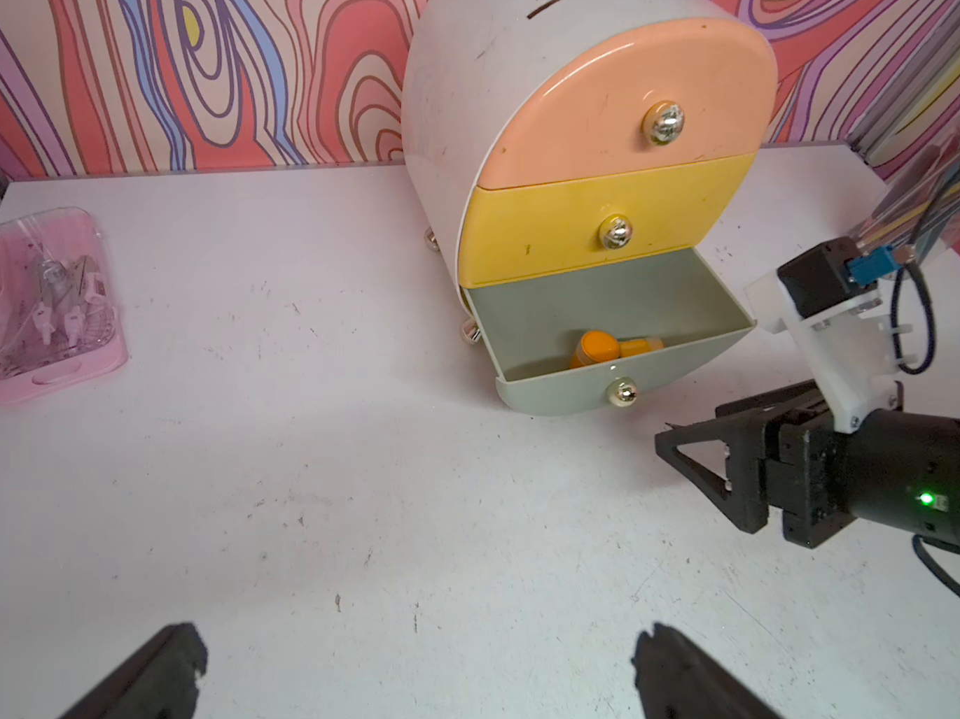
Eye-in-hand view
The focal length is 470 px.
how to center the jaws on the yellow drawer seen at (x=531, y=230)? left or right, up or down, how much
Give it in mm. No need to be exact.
Centering the claw on the yellow drawer means moving it 80mm to the right and 32mm up.
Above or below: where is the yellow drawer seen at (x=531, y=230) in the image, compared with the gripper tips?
In the image, the yellow drawer seen at (x=531, y=230) is above the gripper tips.
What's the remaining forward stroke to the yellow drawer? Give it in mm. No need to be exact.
The approach-axis offset between the TCP and the yellow drawer is 271mm.
